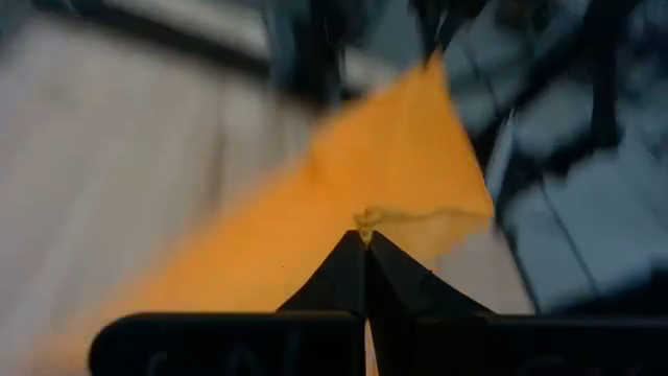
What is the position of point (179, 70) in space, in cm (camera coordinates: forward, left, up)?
(47.2, 22.2, 17.0)

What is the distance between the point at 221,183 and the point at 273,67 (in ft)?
0.852

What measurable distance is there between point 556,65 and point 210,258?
0.582 meters

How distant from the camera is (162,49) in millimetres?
477

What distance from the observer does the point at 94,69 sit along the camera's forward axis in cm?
40.9

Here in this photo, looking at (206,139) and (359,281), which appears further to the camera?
(206,139)

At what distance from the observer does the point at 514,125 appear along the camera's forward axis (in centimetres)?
60.5

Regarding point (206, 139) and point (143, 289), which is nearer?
point (143, 289)

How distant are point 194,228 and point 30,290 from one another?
13.1 cm

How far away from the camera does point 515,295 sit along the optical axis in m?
0.498

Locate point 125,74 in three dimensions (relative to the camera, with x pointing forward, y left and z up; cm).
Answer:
(42.6, 26.9, 14.9)

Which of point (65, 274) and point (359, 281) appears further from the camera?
point (65, 274)

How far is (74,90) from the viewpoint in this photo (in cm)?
38.0

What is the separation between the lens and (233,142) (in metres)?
0.435

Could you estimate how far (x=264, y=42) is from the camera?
23.16 inches

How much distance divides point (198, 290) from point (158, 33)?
384 millimetres

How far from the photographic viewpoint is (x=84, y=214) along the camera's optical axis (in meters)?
0.306

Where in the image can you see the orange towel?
[364, 218]
